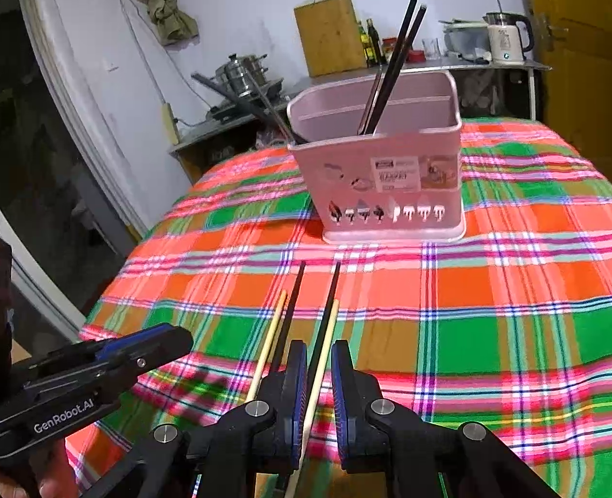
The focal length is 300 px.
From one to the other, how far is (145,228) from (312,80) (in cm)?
109.5

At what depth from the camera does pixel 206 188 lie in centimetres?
57.8

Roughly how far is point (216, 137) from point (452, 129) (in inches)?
59.05

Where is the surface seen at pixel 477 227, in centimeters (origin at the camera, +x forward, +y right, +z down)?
(24.8, 16.2, -2.4)

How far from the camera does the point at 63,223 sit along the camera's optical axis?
2.147 m

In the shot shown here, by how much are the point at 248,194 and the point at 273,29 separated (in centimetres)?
143.3

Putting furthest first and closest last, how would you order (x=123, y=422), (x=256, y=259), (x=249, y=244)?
(x=249, y=244) → (x=256, y=259) → (x=123, y=422)

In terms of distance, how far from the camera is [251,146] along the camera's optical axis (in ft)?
4.769

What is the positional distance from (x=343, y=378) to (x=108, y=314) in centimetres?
39.4

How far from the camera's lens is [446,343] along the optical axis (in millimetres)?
179

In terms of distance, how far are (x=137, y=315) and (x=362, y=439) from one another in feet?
1.120

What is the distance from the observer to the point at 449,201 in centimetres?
23.1

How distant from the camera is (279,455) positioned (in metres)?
0.060

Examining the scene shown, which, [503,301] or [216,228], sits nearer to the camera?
[503,301]

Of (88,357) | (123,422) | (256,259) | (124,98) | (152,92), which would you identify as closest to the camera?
(88,357)

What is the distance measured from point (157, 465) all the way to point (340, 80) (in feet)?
4.393

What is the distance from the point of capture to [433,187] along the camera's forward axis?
227 mm

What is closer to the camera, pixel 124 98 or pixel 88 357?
pixel 88 357

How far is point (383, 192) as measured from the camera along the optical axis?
246 millimetres

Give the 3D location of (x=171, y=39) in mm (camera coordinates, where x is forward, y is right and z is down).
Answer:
(1292, -788, -1244)

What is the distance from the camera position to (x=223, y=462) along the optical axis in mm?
54

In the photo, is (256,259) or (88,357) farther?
(256,259)

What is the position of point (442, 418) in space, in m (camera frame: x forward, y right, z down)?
(0.142, 0.081, 0.099)
